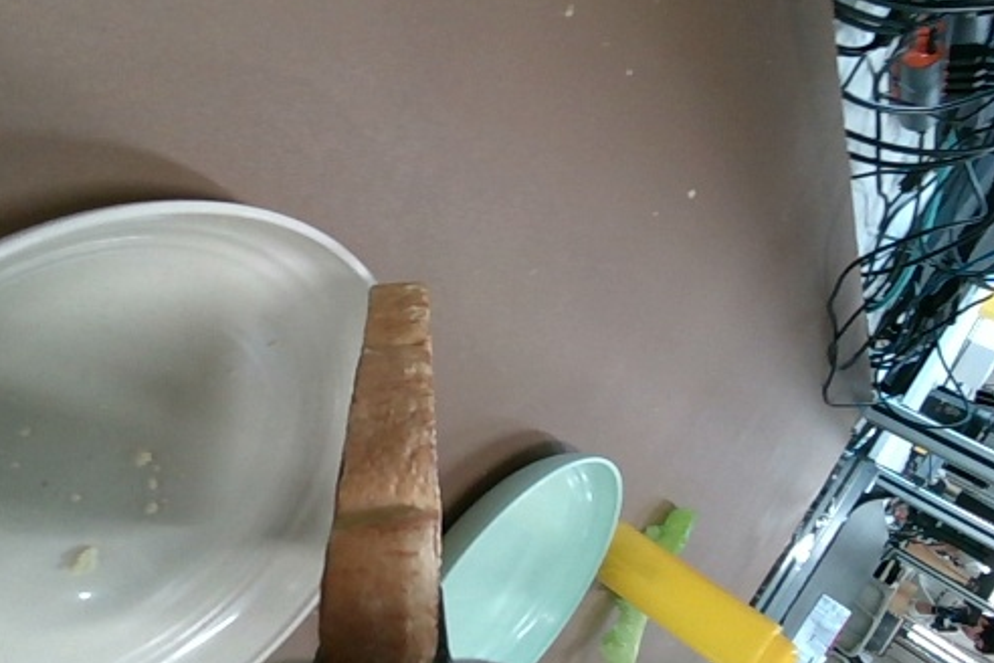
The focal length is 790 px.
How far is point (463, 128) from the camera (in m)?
0.28
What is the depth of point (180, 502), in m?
0.26
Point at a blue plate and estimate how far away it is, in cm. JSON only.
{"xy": [524, 554], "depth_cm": 49.1}
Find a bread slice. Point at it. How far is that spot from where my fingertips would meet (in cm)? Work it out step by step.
Where the fingertips would meet: at (390, 628), depth ≈ 16.4 cm
Bread slice: at (380, 587), depth ≈ 12.2 cm
Ahead = object depth - fingertip depth = 12.2 - 16.4 = -4.2 cm
Right of the fingertips ≈ 0.1 cm
Down from the fingertips ≈ -2.3 cm
Distance = √(ahead² + right² + down²) = √((-4.2)² + 0.1² + (-2.3)²) = 4.8 cm
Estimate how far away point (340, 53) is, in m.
0.23
